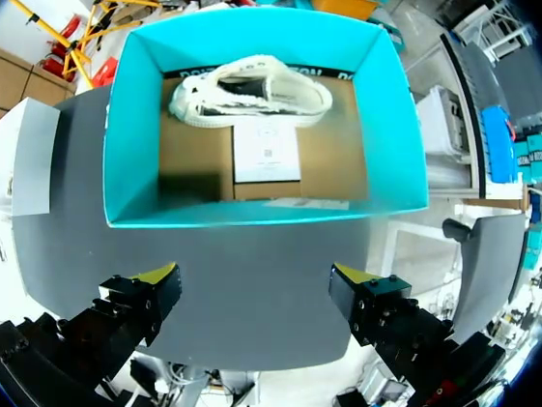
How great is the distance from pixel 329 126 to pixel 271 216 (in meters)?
0.235

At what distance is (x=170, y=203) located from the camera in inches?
13.12

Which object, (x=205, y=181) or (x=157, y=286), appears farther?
(x=205, y=181)

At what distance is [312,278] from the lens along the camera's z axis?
1.195 feet

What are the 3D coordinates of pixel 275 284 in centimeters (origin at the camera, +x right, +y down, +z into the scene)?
(1.0, 15.0, 35.9)

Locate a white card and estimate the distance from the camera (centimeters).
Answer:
(266, 151), 34.7 centimeters

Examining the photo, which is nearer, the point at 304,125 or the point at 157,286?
the point at 157,286

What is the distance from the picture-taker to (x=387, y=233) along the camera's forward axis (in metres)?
0.386

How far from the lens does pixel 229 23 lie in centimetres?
20.6

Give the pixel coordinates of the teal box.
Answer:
(266, 214)

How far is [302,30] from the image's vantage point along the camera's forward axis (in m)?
0.226

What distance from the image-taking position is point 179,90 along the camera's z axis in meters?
0.275

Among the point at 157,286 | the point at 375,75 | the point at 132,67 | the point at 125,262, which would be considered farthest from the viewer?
the point at 125,262

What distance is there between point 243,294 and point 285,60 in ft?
1.417

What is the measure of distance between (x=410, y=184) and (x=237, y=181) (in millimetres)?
277

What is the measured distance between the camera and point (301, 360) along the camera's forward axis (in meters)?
0.376

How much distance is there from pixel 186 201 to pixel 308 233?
222 mm

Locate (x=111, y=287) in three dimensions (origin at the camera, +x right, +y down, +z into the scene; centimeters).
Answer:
(-6.5, 3.6, 6.0)

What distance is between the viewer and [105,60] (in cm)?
82.6
